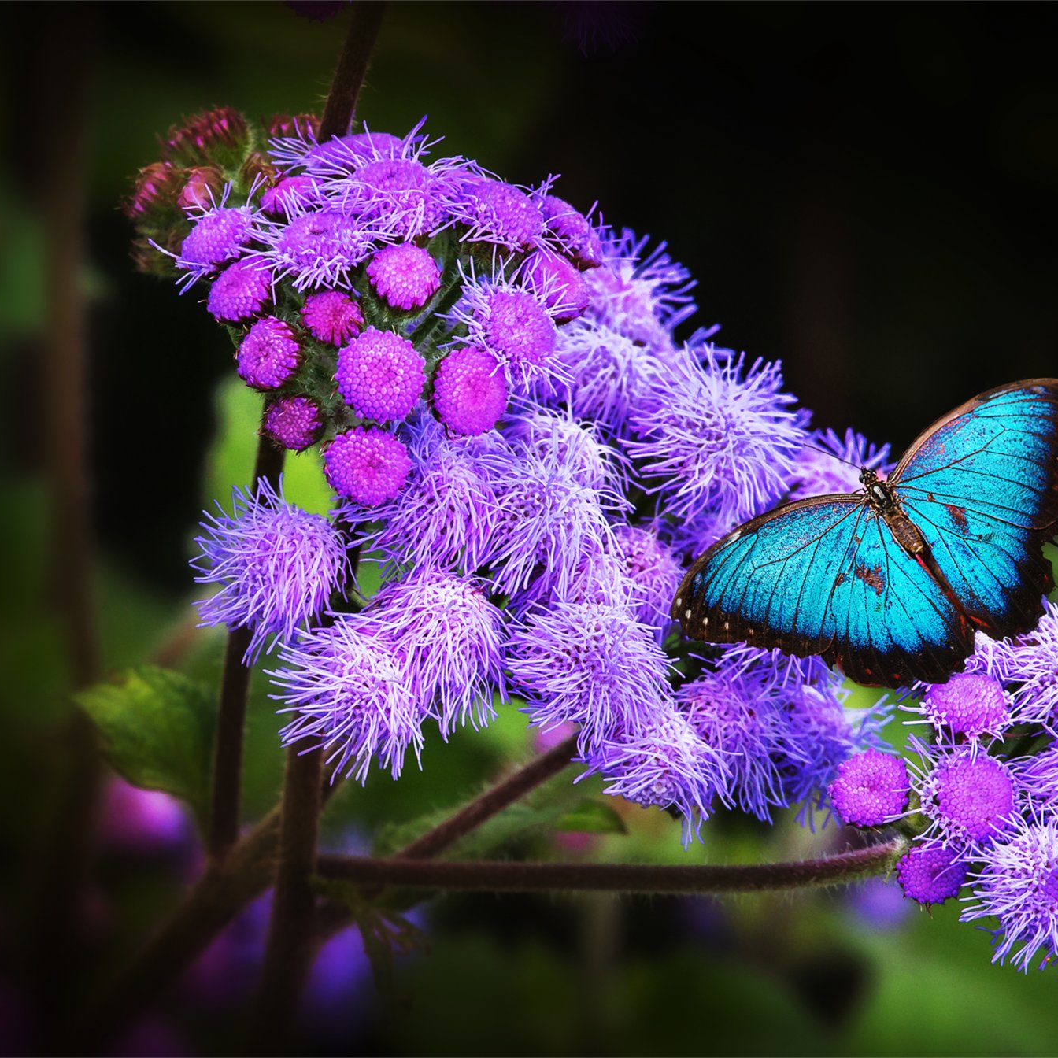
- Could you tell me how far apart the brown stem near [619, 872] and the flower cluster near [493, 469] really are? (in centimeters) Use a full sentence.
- In the real scene, the brown stem near [619, 872] and the flower cluster near [493, 469] are separated by 7.8 centimeters, point to point.
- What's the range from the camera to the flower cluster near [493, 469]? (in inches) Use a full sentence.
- From the viewpoint of this photo, the flower cluster near [493, 469] is 12.9 inches away.
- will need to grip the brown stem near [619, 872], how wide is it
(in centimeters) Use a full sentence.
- From the image, the width of the brown stem near [619, 872] is estimated at 0.5 centimeters.
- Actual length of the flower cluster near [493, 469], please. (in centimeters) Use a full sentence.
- Along its longest axis, the flower cluster near [493, 469] measures 16.5 centimeters.
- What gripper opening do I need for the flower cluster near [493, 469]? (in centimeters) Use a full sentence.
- In reality, the flower cluster near [493, 469] is 10.0 centimeters wide.
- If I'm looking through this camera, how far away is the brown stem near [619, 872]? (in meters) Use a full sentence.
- From the viewpoint of this photo, the brown stem near [619, 872] is 0.337 meters away.
